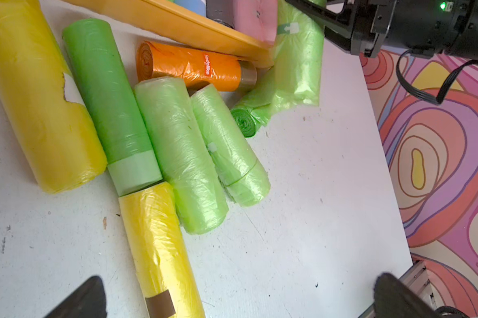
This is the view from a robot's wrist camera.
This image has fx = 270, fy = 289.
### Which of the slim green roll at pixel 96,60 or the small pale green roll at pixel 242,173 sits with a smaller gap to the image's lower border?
the small pale green roll

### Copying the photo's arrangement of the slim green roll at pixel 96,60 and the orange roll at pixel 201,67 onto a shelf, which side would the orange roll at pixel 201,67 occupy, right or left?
right

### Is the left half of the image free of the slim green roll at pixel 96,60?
no

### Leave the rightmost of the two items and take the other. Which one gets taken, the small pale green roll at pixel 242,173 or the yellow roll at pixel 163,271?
the yellow roll

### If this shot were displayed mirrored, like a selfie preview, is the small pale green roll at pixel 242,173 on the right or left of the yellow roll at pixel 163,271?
left

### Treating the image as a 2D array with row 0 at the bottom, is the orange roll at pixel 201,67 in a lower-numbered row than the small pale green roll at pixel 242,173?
no

